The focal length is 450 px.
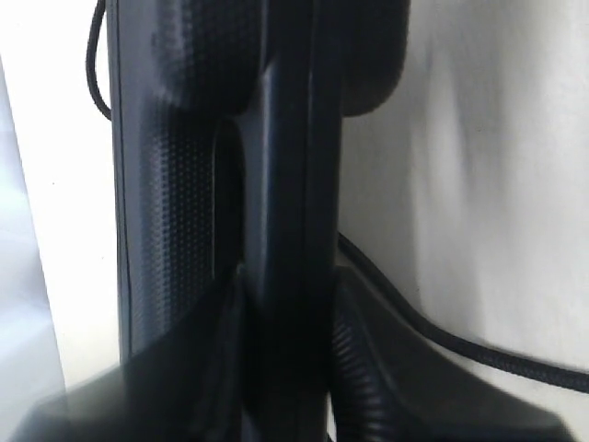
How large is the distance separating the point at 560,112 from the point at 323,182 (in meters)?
0.14

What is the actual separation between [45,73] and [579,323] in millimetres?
454

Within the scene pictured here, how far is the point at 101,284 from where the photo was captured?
414mm

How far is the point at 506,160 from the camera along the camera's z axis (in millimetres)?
198

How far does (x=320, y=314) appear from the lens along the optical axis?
0.336 ft

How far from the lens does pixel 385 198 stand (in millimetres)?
234

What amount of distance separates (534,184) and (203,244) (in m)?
0.15

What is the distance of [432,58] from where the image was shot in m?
0.21

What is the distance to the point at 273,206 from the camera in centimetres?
9.5

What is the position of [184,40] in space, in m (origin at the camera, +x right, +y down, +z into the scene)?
(-0.021, -0.032, 0.090)

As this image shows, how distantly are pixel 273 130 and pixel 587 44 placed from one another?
150 mm

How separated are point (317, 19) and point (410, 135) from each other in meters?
0.14

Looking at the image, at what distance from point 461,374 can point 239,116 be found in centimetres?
6.8

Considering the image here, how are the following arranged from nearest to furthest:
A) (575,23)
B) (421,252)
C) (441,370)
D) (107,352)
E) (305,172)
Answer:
(441,370), (305,172), (575,23), (421,252), (107,352)

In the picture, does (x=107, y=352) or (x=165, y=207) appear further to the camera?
(x=107, y=352)

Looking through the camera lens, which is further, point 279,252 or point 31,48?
point 31,48

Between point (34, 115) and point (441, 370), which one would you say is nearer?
point (441, 370)

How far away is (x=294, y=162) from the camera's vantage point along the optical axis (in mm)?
95

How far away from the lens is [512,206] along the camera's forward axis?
19.9cm

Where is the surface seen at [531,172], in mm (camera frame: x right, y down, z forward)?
(100, -12, 192)

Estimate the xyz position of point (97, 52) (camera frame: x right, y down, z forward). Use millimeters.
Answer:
(-158, -119, 368)

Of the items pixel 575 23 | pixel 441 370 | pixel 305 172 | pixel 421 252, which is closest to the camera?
pixel 441 370

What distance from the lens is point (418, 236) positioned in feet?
0.74
